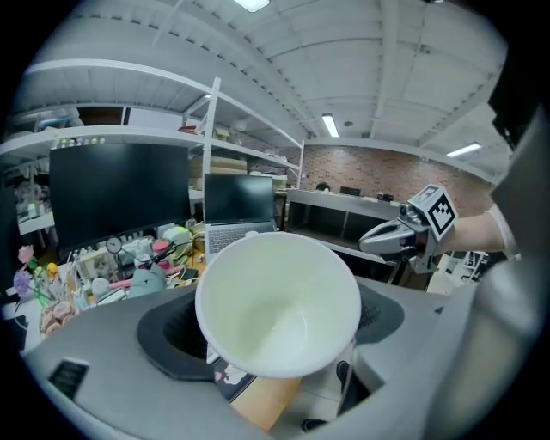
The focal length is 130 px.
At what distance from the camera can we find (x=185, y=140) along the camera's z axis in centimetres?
70.4

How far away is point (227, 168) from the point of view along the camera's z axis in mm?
1091

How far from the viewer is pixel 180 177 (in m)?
0.509

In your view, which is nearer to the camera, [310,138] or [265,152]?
[265,152]

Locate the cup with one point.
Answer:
(279, 305)

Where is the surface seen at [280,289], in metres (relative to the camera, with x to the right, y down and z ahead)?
(0.004, 0.060, 0.100)

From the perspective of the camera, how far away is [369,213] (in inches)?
22.88

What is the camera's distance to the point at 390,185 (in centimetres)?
285.1

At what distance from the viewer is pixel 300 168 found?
237.8 centimetres

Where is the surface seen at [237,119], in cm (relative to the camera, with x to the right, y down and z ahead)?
(-43.6, -111.9, 122.4)

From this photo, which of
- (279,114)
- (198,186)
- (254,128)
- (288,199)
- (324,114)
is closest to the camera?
(288,199)

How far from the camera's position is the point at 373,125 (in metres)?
2.118

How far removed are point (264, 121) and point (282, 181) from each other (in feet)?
2.885

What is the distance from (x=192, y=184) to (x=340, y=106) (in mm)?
3024

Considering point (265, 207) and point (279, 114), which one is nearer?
point (265, 207)

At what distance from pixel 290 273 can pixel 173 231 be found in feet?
2.038

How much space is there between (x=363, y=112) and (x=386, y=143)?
1.419m

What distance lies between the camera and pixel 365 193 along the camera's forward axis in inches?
128.82
